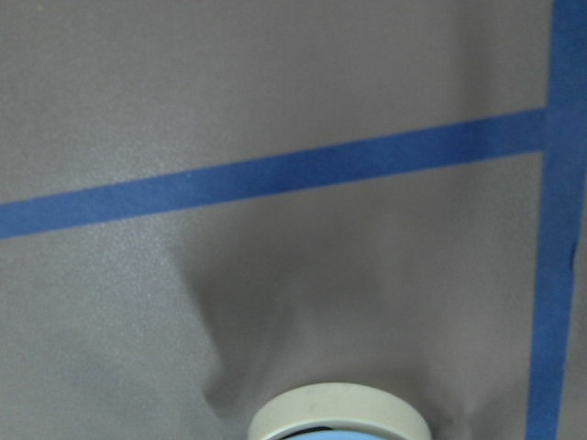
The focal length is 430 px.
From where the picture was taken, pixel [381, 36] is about 9.8 cm away.
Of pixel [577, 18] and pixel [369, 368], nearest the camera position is pixel [577, 18].
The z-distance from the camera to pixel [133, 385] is 16.1 cm.
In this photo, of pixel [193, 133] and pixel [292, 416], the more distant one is pixel [292, 416].
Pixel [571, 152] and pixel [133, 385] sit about 16.2 cm from each other.
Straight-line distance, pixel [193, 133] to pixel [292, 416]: 9.2 cm.
